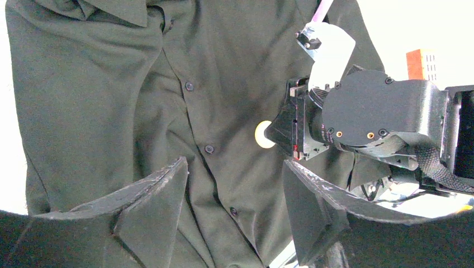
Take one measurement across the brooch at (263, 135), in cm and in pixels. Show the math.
Actual size ≈ 4.4 cm
Opposite edges: (261, 121), (265, 148)
Size in the image = √((265 − 261)² + (148 − 121)²) = 27 px
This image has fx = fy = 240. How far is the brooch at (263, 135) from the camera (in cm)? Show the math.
Distance = focal length × actual size / size in the image = 240 × 4.4 / 27 = 39.1 cm
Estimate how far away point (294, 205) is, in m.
0.12
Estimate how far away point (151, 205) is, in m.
0.09
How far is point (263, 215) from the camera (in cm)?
36.7
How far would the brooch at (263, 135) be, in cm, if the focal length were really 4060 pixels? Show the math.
Distance = focal length × actual size / size in the image = 4060 × 4.4 / 27 = 661.6 cm
